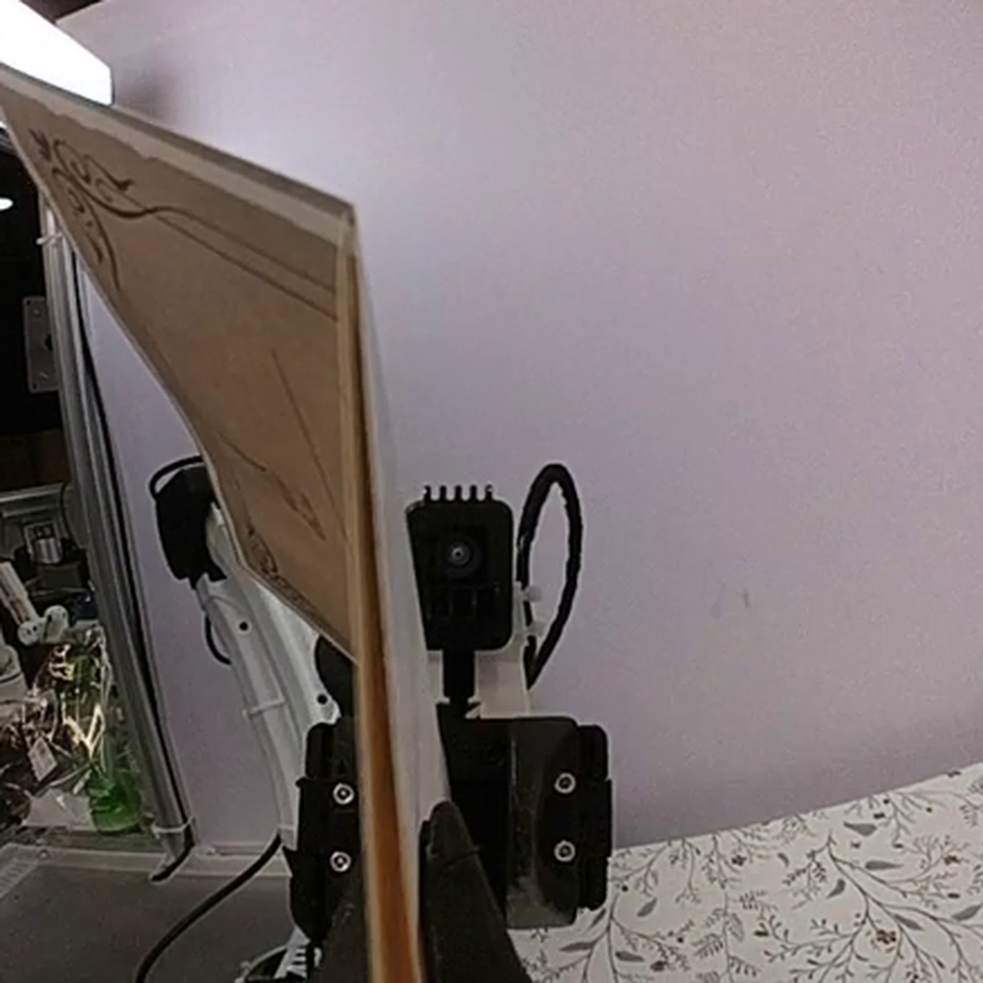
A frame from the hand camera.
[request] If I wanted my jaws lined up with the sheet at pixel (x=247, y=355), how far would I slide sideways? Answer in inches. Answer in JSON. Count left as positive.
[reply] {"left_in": 1}
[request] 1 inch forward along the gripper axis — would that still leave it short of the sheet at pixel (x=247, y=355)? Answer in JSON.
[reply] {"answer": true}
